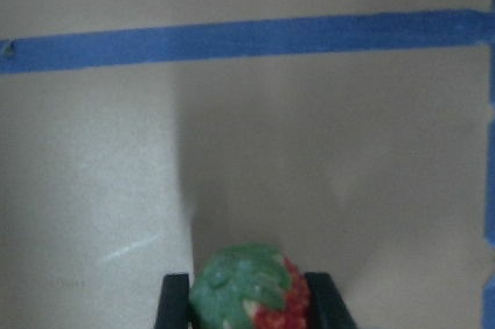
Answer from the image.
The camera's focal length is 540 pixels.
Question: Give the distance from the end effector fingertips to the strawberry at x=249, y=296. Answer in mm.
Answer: 32

